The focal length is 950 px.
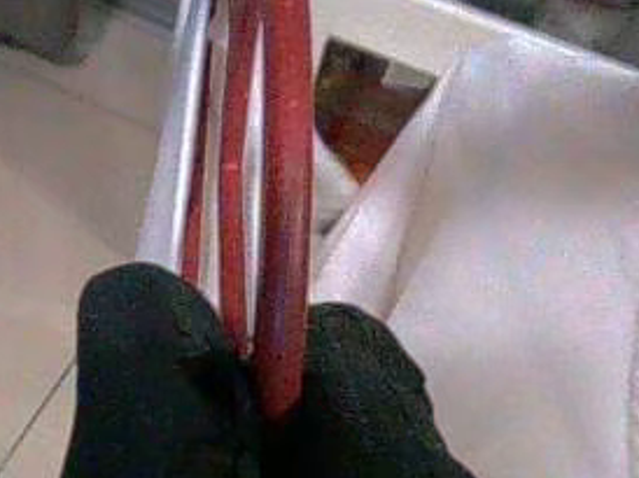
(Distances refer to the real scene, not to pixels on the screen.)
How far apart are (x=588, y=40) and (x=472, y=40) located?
9.0 centimetres

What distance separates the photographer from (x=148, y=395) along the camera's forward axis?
0.068 m

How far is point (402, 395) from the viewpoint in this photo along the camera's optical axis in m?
0.075

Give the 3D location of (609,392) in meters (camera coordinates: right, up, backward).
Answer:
(0.058, -0.031, -0.203)

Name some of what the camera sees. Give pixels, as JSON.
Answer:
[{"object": "red wire hanger", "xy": [271, 47]}]

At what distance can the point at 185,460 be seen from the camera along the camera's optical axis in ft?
0.215

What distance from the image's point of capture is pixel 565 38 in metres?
0.756

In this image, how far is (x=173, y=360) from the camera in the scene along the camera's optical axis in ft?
0.235

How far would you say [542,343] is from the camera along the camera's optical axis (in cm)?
20.4

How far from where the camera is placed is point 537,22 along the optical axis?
2.461 feet

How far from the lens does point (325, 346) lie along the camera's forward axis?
0.079 metres

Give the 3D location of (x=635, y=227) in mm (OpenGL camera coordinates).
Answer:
(62, 2, -202)
